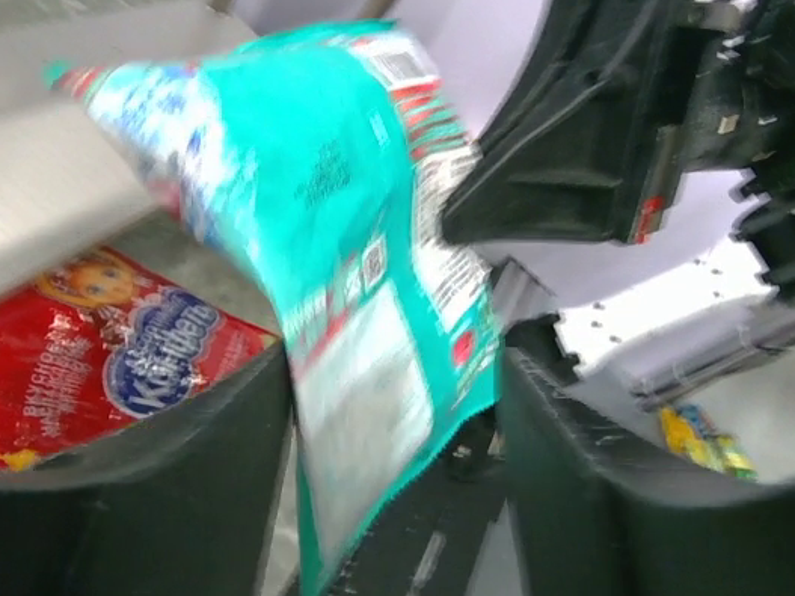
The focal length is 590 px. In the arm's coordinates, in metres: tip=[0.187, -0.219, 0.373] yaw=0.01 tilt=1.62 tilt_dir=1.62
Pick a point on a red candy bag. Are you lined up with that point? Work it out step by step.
Red candy bag: at (100, 344)
Going straight down, the gripper lands at: (342, 406)
Gap right in the picture ≈ -0.067 m
Gap up in the picture ≈ 0.163 m
Picture right, in the arm's axes = (cos(yaw), sin(yaw)) = (cos(0.01), sin(0.01)) = (1.000, 0.010)
Picture up, in the arm's axes = (-sin(yaw), cos(yaw)) = (-0.010, 1.000)
Move = gap right * picture right + gap up * picture up = -0.067 * (1.000, 0.010) + 0.163 * (-0.010, 1.000) = (-0.069, 0.162) m
Goal = tip + move = (0.187, -0.219) + (-0.069, 0.162) = (0.118, -0.057) m
Length of the move = sqrt((-0.069)^2 + 0.162^2) = 0.176 m
Lined up (within 0.02 m)? 0.176 >= 0.02, so no
